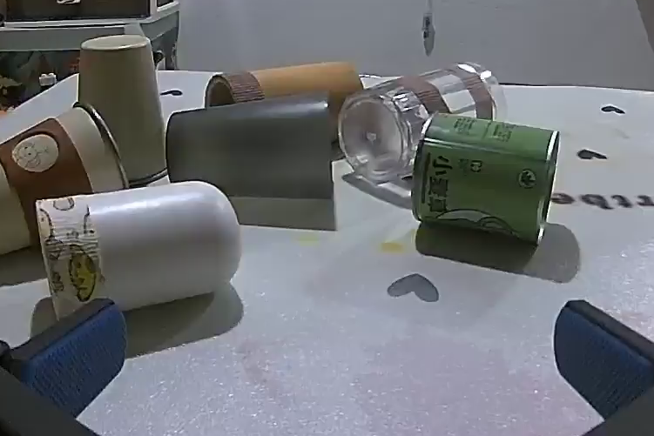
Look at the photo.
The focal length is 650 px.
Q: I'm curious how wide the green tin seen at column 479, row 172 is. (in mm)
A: 85 mm
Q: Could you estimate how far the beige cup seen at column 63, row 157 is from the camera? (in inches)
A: 14.2 in
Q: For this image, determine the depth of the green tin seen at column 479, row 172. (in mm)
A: 382 mm
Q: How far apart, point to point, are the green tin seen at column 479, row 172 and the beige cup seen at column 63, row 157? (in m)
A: 0.247 m
